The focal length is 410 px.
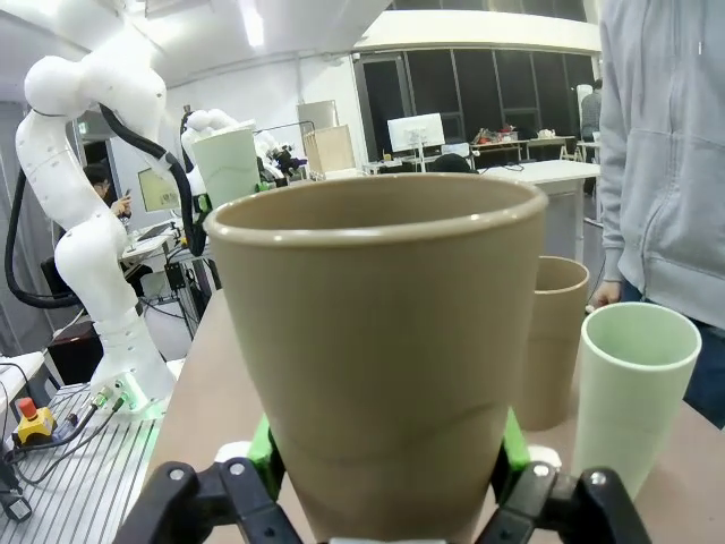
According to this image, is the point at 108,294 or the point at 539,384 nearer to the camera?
the point at 539,384

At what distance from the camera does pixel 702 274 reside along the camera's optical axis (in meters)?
0.451

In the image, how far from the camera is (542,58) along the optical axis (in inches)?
230.13

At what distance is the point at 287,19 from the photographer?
13.048 feet

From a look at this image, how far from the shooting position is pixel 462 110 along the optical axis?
6.301m

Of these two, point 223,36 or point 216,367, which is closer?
point 216,367

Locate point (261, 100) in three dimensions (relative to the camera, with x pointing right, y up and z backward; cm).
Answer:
(-152.8, 272.8, -552.7)

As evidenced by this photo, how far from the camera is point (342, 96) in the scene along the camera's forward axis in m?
5.802

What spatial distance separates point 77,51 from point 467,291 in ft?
13.374

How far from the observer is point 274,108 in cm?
561.7

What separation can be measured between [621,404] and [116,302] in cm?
81.3

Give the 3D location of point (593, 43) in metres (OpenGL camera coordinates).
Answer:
(4.152, 4.330, -5.621)

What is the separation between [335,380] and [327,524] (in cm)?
5.6

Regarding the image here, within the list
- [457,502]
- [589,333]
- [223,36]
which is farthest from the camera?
[223,36]

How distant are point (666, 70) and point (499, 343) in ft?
2.094

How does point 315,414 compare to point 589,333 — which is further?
point 589,333

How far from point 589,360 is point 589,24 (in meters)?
8.108

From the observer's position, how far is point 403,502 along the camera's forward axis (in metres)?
0.082

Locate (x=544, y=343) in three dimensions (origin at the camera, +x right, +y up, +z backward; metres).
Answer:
(0.159, -0.054, -0.331)

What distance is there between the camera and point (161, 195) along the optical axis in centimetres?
291.2

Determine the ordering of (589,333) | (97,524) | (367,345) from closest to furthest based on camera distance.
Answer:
(367,345)
(589,333)
(97,524)

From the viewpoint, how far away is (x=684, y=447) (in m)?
0.288

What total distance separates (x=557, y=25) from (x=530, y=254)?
776.1cm
